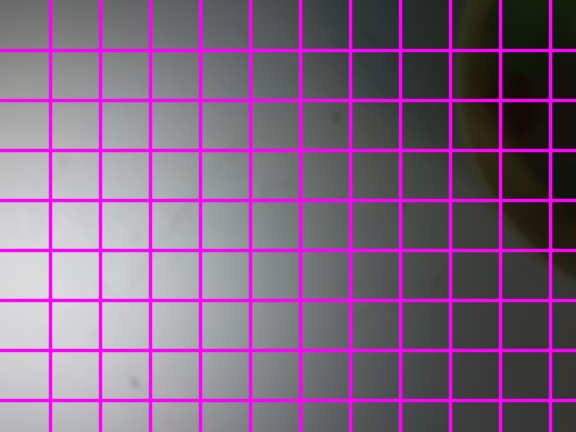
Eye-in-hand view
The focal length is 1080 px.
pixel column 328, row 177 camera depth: 31.8 cm
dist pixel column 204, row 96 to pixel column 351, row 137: 4.5 cm
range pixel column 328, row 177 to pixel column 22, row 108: 9.0 cm
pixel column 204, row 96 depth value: 31.9 cm
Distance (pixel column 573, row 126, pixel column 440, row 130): 4.3 cm
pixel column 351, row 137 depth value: 31.8 cm
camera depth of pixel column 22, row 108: 31.9 cm
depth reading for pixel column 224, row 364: 31.8 cm
